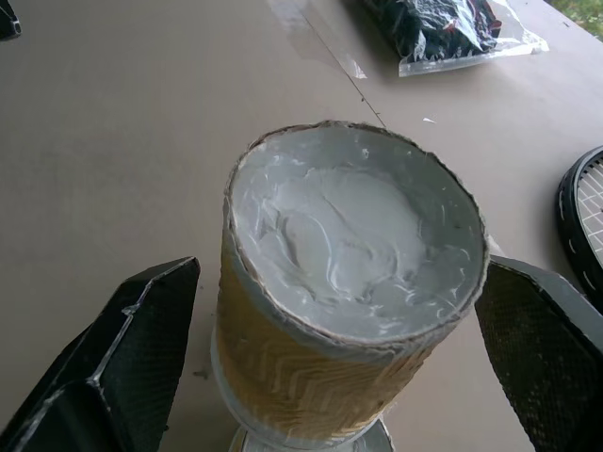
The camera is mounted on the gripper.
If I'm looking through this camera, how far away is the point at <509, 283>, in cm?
The camera is 7.9 centimeters from the point at <509, 283>.

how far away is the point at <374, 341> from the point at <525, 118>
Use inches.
It comes to 15.7 inches.

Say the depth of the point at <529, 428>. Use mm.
It's about 74 millimeters away.

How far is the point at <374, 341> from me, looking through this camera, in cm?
The point at <374, 341> sits about 6.1 centimeters away.

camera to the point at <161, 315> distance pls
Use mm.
It's 75 millimeters away.

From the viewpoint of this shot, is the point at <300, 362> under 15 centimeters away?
Yes

